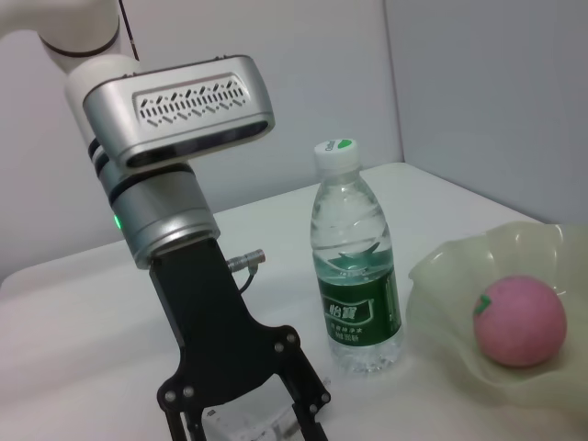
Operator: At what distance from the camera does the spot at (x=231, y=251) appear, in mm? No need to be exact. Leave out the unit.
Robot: 684
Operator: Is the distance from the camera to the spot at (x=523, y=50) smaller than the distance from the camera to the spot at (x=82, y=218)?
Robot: Yes
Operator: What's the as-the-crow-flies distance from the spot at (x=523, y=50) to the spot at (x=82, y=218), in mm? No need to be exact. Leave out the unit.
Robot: 596
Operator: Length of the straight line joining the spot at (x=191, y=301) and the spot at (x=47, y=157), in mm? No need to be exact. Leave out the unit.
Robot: 528
